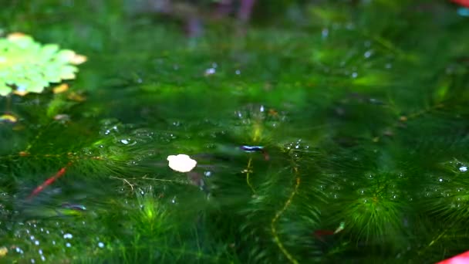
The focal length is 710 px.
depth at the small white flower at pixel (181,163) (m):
0.512
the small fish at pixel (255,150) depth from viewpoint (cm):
52.9
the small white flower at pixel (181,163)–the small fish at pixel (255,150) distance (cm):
5.7
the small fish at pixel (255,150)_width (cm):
0.4
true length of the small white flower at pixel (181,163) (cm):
2.1
